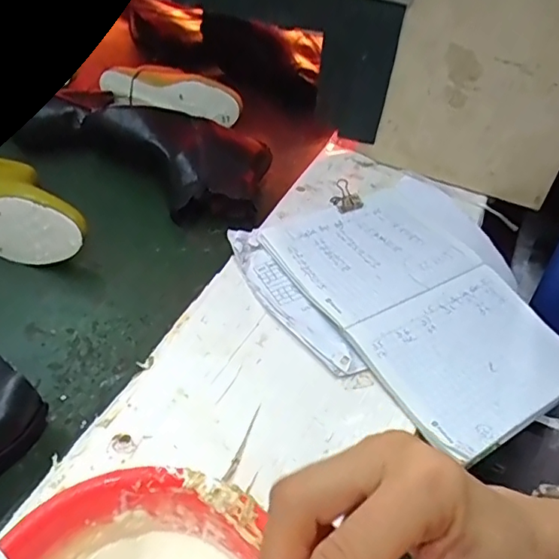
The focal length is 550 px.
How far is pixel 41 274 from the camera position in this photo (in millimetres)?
619

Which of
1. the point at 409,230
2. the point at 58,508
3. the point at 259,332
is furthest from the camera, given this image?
the point at 409,230

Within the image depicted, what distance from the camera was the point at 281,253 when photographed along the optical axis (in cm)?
59.2

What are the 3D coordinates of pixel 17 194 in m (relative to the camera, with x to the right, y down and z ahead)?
(-0.283, -0.092, 0.594)

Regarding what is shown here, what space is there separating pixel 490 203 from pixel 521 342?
0.753 feet

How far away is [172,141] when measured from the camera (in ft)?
2.352

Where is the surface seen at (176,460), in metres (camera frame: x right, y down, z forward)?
(-0.081, 0.142, 0.436)

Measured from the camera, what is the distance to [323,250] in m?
0.606

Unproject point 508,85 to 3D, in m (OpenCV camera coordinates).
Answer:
(0.267, -0.226, 0.636)

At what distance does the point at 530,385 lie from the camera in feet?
1.686

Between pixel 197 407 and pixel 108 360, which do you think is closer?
pixel 197 407

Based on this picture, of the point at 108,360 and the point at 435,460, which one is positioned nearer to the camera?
the point at 435,460

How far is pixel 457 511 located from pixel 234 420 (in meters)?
0.288

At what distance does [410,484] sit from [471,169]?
1.955 ft

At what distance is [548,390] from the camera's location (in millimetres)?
510

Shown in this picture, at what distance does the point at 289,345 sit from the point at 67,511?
0.786 ft

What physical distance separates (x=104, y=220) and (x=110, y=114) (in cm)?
15.1

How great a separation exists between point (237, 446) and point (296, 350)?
10.9 centimetres

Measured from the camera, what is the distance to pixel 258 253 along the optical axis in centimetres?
60.0

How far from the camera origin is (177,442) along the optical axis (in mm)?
446

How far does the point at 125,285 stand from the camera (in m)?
0.619

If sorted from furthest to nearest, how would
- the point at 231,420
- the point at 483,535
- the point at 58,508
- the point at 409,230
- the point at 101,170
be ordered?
the point at 101,170
the point at 409,230
the point at 231,420
the point at 58,508
the point at 483,535
